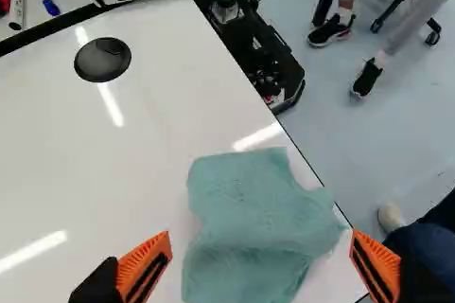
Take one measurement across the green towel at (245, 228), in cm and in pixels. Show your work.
True span ~ 19.4 cm
Opposite edges: (187, 302), (290, 171)
Span in the image = sqrt((290 - 187)**2 + (302 - 171)**2) = 167 px
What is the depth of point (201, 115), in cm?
34.6
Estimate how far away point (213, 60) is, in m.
0.374
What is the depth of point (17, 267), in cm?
27.6
